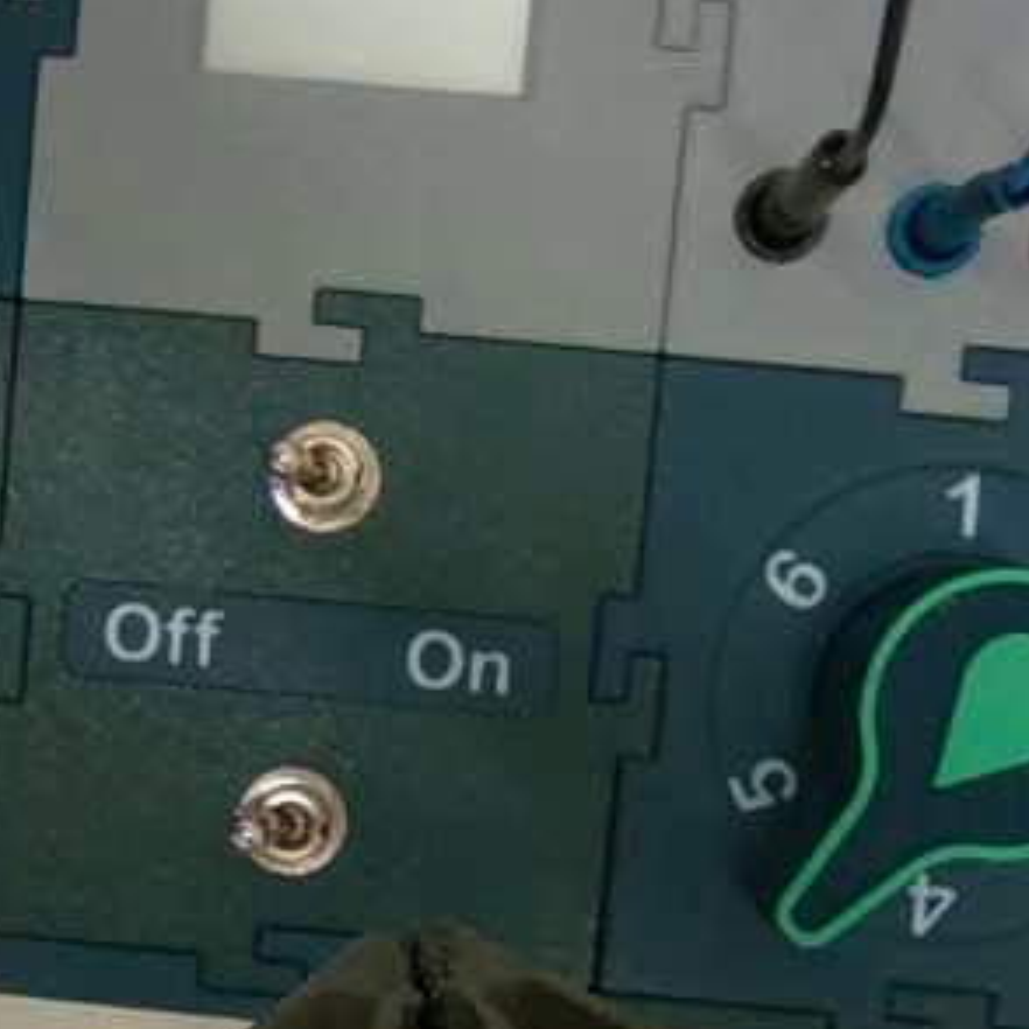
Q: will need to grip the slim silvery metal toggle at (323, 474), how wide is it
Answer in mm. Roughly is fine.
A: approx. 18 mm
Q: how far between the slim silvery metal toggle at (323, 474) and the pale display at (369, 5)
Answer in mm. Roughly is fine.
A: approx. 72 mm
